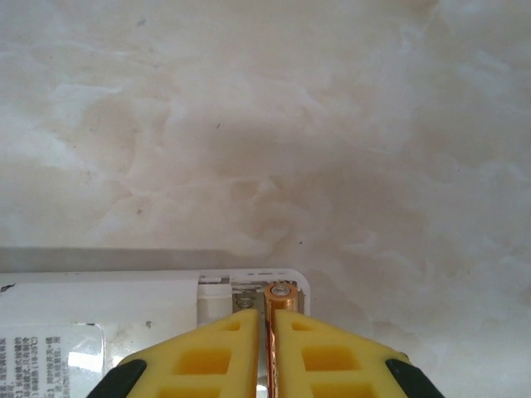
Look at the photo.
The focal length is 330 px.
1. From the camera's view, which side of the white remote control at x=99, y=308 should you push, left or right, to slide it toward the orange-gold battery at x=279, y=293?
left
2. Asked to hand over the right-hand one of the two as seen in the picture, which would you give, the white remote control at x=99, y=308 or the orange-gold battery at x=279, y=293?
the orange-gold battery
